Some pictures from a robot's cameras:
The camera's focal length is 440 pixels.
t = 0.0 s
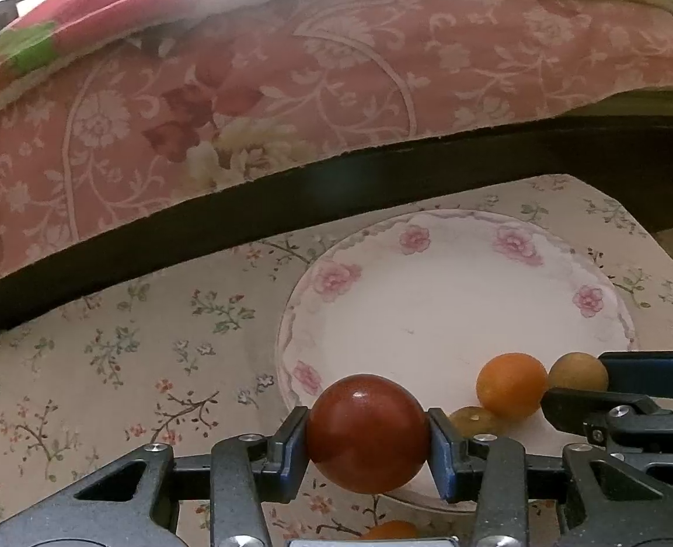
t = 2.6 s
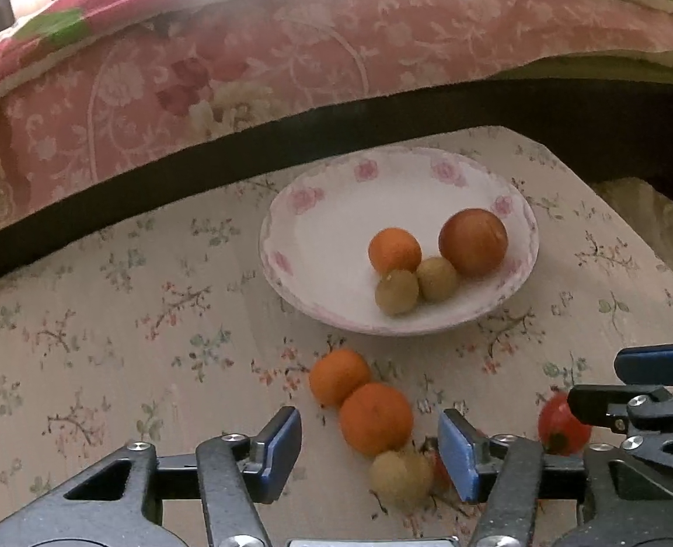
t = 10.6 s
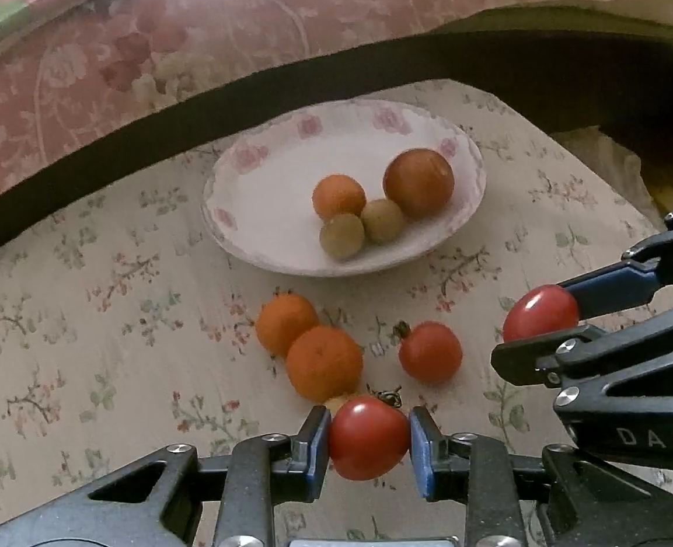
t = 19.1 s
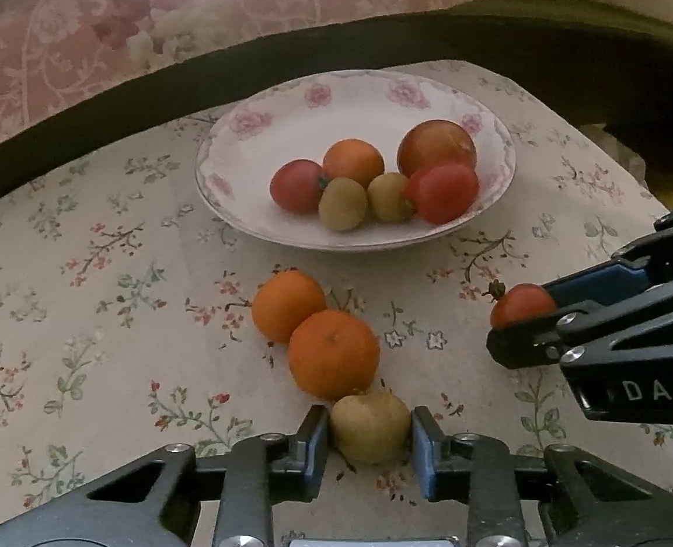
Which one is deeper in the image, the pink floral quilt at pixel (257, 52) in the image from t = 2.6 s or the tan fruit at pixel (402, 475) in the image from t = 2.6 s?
Probably the pink floral quilt.
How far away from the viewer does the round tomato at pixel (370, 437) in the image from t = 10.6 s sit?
Approximately 5.3 inches.
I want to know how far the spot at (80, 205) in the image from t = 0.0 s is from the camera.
Approximately 10.6 inches.
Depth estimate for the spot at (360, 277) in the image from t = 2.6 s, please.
11.2 inches from the camera.
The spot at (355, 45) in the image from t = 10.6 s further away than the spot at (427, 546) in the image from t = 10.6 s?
yes
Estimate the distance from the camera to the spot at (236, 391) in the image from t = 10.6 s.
Somewhere near 8.5 inches.
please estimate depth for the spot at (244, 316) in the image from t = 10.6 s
Depth: 9.8 inches.
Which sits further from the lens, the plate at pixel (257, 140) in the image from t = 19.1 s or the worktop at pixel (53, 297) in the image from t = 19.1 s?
The plate is more distant.
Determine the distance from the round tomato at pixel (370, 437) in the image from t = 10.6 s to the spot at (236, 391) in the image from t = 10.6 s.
Roughly 4.1 inches in a straight line.
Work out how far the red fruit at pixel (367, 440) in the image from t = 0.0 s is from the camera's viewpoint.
Its depth is about 4.7 inches.
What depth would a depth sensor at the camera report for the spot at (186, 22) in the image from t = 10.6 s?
The camera is 12.2 inches from the spot at (186, 22) in the image from t = 10.6 s.
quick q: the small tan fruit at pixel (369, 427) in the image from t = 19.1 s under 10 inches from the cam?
yes
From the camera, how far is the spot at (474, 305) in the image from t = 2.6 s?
9.5 inches, roughly.
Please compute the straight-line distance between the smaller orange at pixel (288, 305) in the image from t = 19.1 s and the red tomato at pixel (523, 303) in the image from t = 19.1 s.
Straight line: 3.7 inches.
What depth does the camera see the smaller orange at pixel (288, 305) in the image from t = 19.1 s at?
It's 7.0 inches away.
